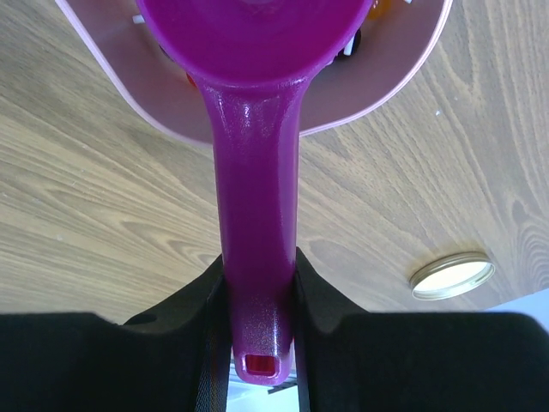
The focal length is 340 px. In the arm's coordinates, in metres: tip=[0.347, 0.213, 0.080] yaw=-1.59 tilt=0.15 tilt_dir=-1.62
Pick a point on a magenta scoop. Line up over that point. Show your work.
Magenta scoop: at (252, 55)
Going straight down, the gripper lands at: (263, 252)
Offset right in the image: about 0.000 m
Offset up in the image: about 0.089 m
Image right, in the arm's axes = (cos(yaw), sin(yaw)) = (cos(-1.59), sin(-1.59)) = (-0.019, -1.000)
Image up, in the arm's axes = (-sin(yaw), cos(yaw)) = (1.000, -0.019)
Move = offset right * image right + offset up * image up = 0.000 * (-0.019, -1.000) + 0.089 * (1.000, -0.019) = (0.089, -0.002) m
New position = tip + move = (0.347, 0.213) + (0.089, -0.002) = (0.436, 0.211) m
Length of the move = sqrt(0.089^2 + (-0.002)^2) = 0.089 m
Lined up before moving (within 0.02 m)? 0.089 >= 0.02, so no
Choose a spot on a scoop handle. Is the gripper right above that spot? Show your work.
Scoop handle: at (254, 120)
Going straight down, the gripper lands at: (263, 252)
Offset right in the image: about 0.000 m
Offset up in the image: about 0.075 m
Image right, in the arm's axes = (cos(yaw), sin(yaw)) = (cos(-1.59), sin(-1.59)) = (-0.019, -1.000)
Image up, in the arm's axes = (-sin(yaw), cos(yaw)) = (1.000, -0.019)
Move = offset right * image right + offset up * image up = 0.000 * (-0.019, -1.000) + 0.075 * (1.000, -0.019) = (0.075, -0.001) m
New position = tip + move = (0.347, 0.213) + (0.075, -0.001) = (0.422, 0.212) m
Length of the move = sqrt(0.075^2 + (-0.001)^2) = 0.075 m
Lined up (within 0.02 m)? 0.075 >= 0.02, so no
